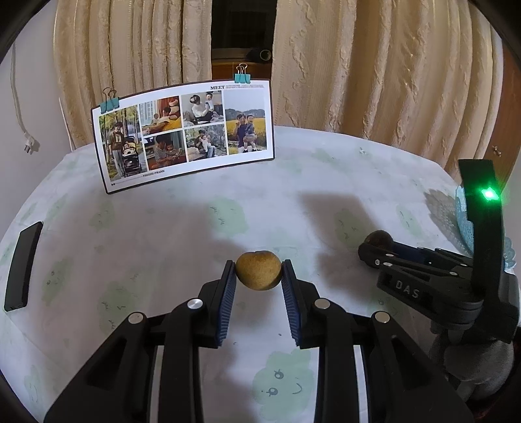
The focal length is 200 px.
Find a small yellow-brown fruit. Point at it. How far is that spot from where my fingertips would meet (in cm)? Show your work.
Where the fingertips would meet: at (258, 266), depth ≈ 13.1 cm
Small yellow-brown fruit: at (259, 269), depth ≈ 11.1 cm
Ahead = object depth - fingertip depth = 11.1 - 13.1 = -2.0 cm
Right of the fingertips ≈ 0.1 cm
Down from the fingertips ≈ -0.4 cm
Distance = √(ahead² + right² + down²) = √((-2.0)² + 0.1² + (-0.4)²) = 2.0 cm
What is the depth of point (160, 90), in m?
0.228
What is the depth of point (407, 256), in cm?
17.0
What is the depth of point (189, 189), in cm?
27.5
